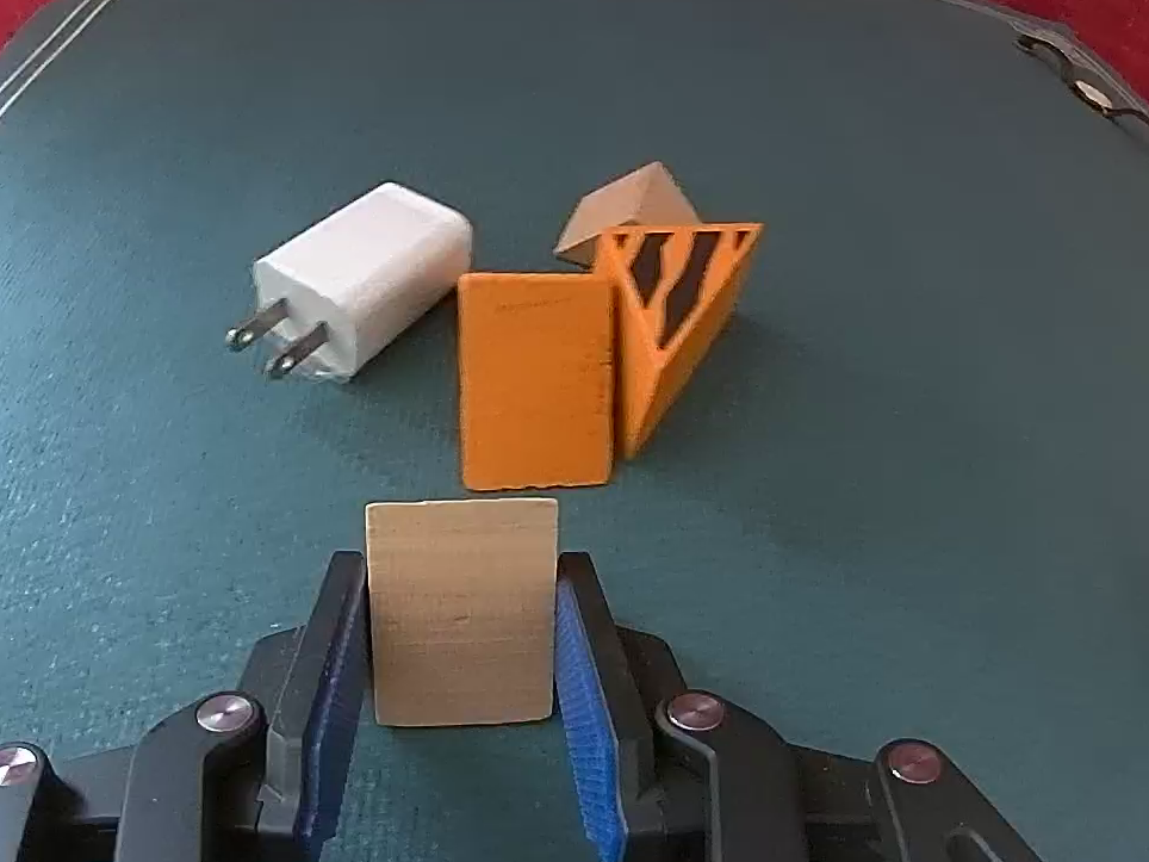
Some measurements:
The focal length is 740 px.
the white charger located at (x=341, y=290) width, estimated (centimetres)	3.2
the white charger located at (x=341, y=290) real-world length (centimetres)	5.0
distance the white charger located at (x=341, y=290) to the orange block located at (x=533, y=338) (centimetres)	4.1
